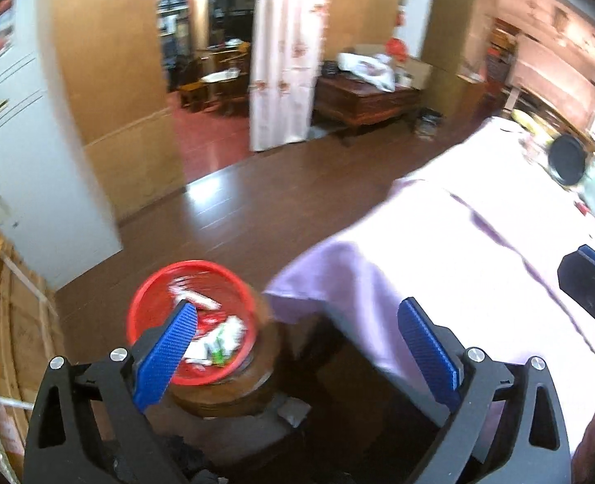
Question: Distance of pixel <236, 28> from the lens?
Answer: The depth is 246.1 cm.

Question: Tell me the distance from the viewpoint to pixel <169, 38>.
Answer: 242.4 cm.

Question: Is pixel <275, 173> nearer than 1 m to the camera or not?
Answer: no

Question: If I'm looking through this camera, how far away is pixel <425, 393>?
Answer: Looks like 18.0 cm.

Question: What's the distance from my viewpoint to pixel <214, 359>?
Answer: About 43.6 cm from the camera.

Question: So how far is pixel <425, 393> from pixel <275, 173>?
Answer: roughly 147.8 cm

